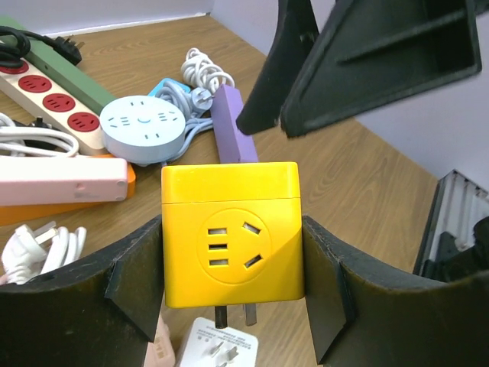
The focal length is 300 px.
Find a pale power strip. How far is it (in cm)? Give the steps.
Location: (208, 347)
Opposite edges: (183, 342), (257, 342)
Span in pixels = 257 - 183 = 74 px
Real span ≈ 6.4 cm
Depth = focal length * real span / span in pixels = 300 * 6.4 / 74 = 25.9 cm
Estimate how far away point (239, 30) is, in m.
0.800
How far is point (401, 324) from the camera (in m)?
0.060
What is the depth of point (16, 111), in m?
0.387
